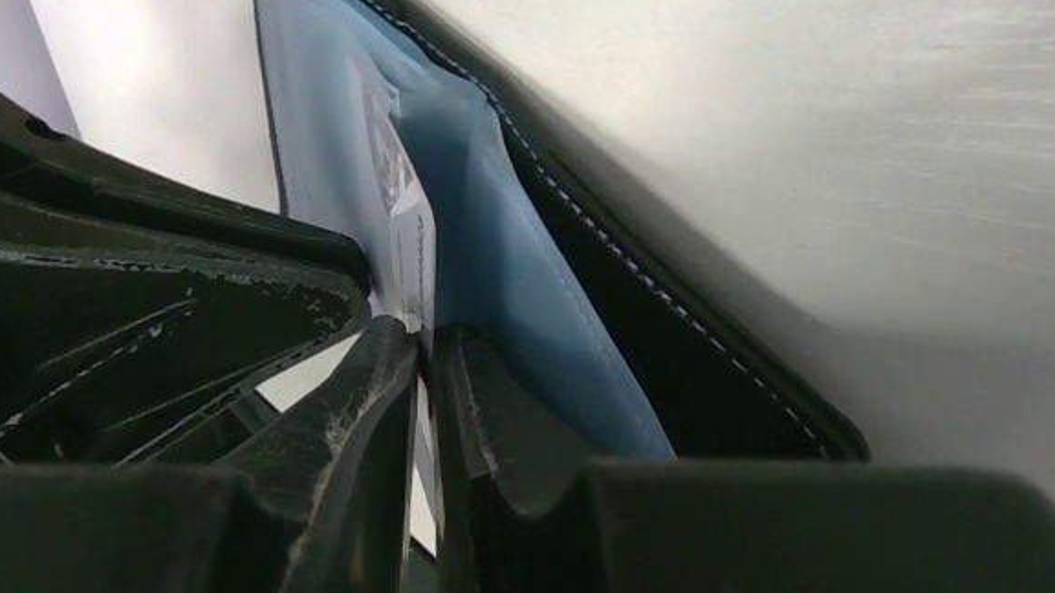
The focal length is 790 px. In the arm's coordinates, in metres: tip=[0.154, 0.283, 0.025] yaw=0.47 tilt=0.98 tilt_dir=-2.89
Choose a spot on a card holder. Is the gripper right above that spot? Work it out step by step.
Card holder: at (619, 348)
Where the gripper would land: (443, 328)
Offset right in the image ≈ 0.035 m
Offset up in the image ≈ 0.019 m, after correcting for the viewing angle (in raw pixels, the point is below the landing spot)
Image right, in the arm's axes = (cos(yaw), sin(yaw)) = (cos(0.47), sin(0.47)) = (0.892, 0.453)
Image up, in the arm's axes = (-sin(yaw), cos(yaw)) = (-0.453, 0.892)
Move = offset right · image right + offset up · image up = 0.035 · (0.892, 0.453) + 0.019 · (-0.453, 0.892) = (0.023, 0.033) m
Target = tip + move = (0.154, 0.283) + (0.023, 0.033) = (0.177, 0.316) m
Distance to move = √(0.023² + 0.033²) = 0.040 m
Lined up (within 0.02 m)? 0.040 ≥ 0.02, so no
